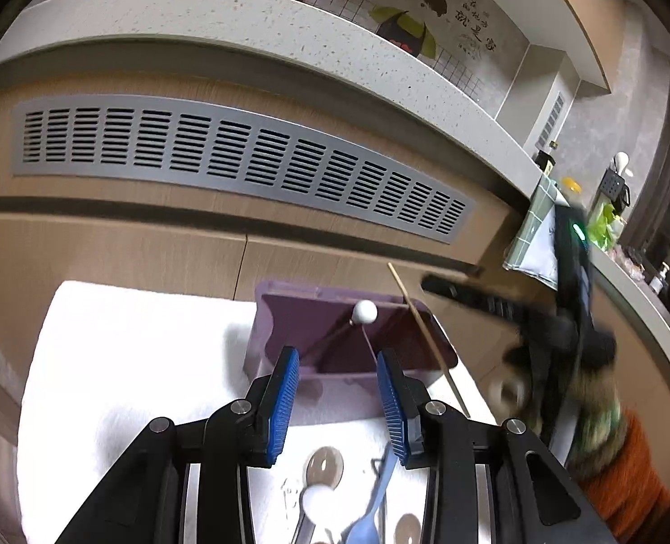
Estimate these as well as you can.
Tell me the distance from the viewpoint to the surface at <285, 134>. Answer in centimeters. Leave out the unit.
22.8
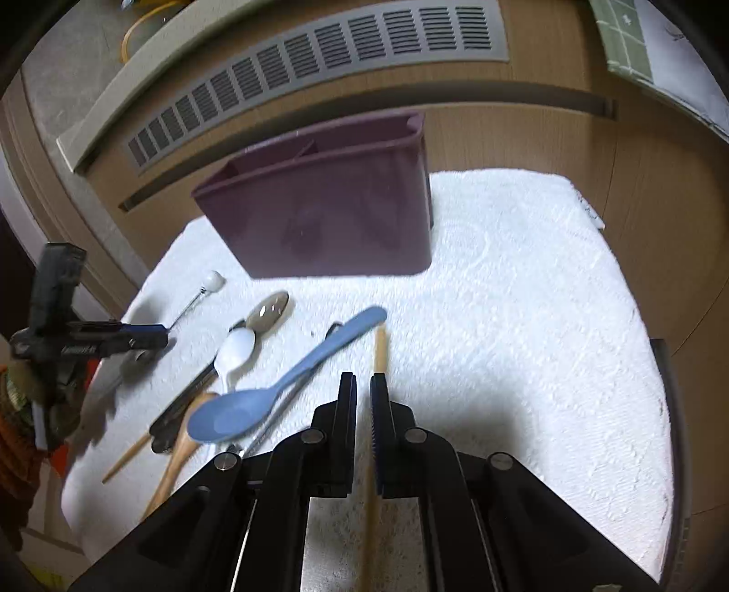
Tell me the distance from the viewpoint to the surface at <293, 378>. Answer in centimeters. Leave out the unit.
17.1
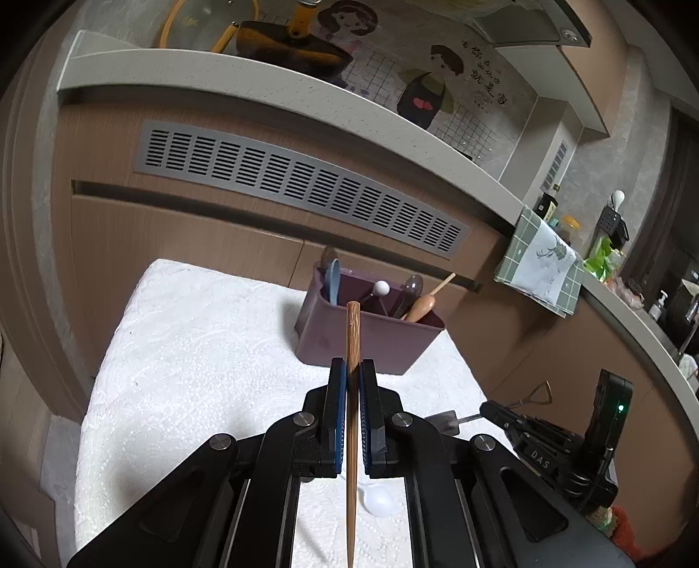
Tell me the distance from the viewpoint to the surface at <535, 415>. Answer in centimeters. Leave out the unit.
70.7
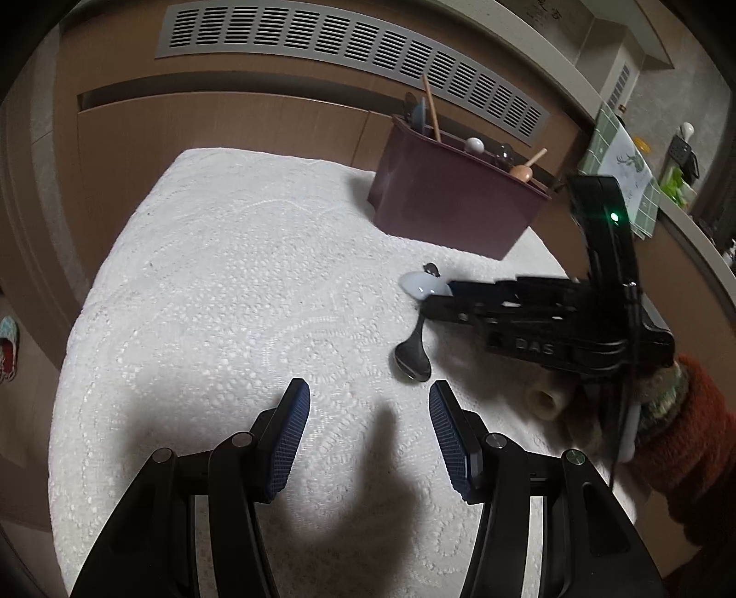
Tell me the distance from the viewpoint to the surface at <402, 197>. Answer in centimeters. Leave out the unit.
24.2
